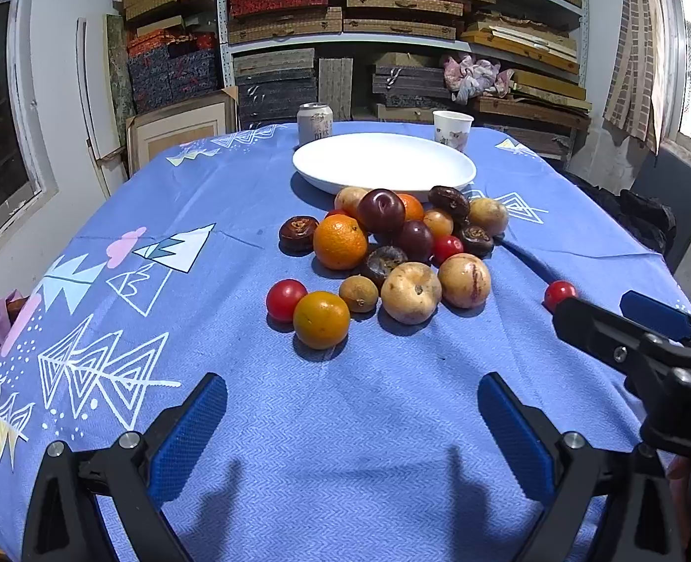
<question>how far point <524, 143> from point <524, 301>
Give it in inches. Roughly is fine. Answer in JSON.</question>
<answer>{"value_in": 59}</answer>
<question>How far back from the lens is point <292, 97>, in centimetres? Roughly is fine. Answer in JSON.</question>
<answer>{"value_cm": 128}</answer>
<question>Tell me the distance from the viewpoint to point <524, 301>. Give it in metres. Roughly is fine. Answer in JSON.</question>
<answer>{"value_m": 0.22}</answer>
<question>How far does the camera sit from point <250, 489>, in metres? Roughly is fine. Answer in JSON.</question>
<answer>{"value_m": 0.13}</answer>
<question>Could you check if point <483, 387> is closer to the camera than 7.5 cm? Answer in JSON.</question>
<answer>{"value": false}</answer>
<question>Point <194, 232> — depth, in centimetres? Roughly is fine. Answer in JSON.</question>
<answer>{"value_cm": 33}</answer>
